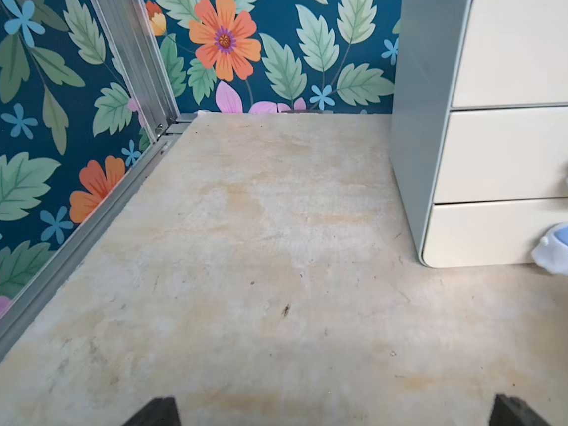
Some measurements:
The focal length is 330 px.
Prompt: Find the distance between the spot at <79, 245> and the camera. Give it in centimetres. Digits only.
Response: 33.2

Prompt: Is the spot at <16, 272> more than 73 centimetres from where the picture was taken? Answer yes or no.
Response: No.

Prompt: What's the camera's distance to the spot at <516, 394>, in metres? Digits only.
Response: 0.151

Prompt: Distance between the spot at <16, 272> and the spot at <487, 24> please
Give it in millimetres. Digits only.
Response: 398

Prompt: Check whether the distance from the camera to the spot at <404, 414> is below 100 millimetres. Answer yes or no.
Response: No.

